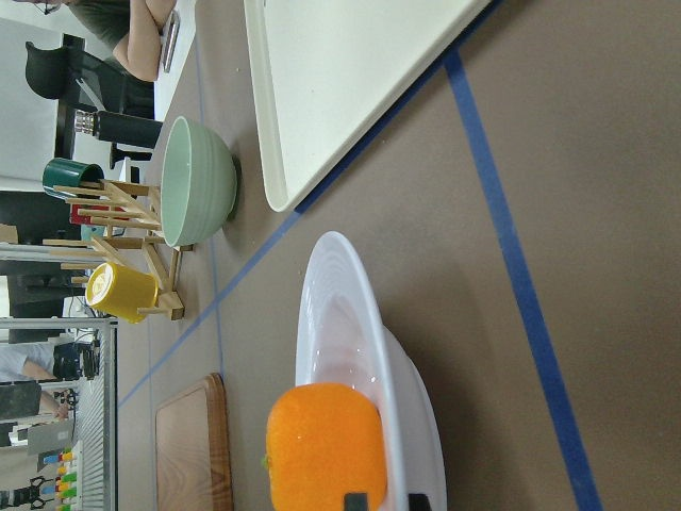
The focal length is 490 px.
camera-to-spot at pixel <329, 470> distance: 19.8 cm
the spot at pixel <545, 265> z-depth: 19.2 cm
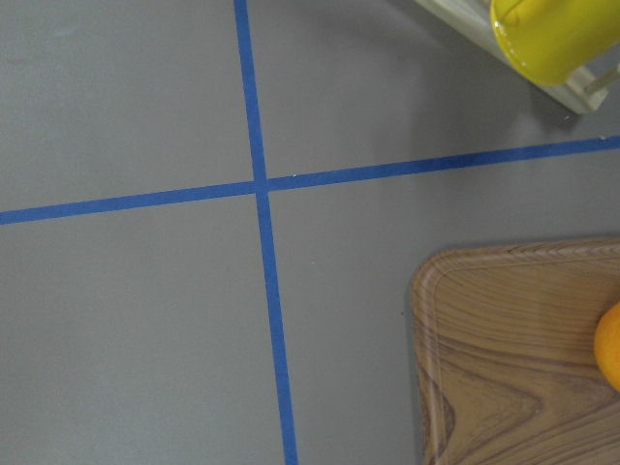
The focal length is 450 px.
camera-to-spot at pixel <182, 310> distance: 35.6 cm
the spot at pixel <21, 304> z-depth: 36.1 cm
